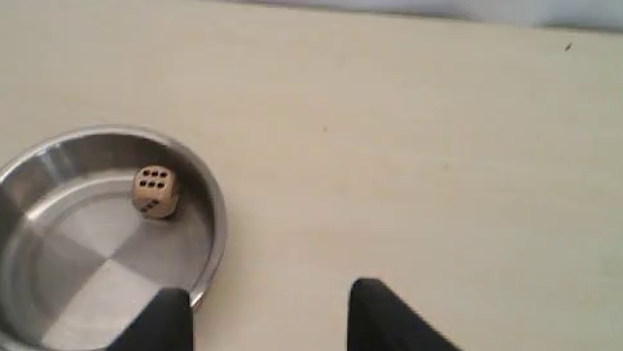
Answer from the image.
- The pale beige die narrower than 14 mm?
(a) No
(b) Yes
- (a) No
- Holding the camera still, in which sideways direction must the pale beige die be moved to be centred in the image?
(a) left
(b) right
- (b) right
